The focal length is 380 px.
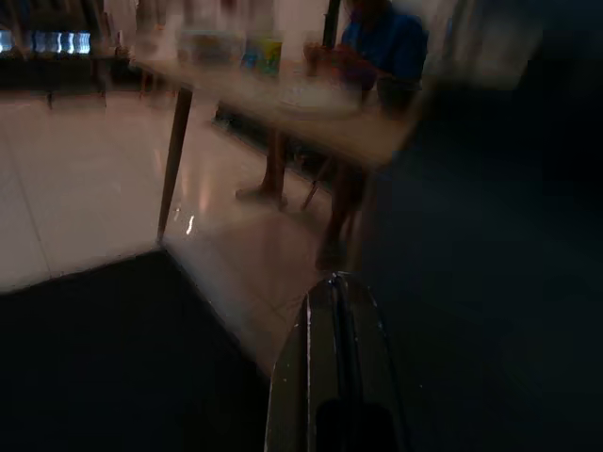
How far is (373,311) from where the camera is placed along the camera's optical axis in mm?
89

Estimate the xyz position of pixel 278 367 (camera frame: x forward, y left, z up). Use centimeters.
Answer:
(8.3, 0.5, -3.2)

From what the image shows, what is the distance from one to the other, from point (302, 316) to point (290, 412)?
2.3 cm

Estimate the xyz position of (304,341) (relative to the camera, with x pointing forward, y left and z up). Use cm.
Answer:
(8.1, 0.0, -2.6)

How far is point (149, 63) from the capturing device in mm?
1051

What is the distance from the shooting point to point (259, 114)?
0.784 meters

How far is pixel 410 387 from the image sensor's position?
0.252ft

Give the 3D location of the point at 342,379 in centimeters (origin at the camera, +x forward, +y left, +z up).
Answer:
(7.3, -0.8, -3.1)

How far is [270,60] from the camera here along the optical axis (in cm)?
113.9

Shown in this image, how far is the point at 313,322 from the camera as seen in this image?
86 millimetres

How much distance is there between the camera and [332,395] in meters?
0.070

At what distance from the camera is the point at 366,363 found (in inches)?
3.00

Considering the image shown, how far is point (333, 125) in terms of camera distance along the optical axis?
0.775 metres
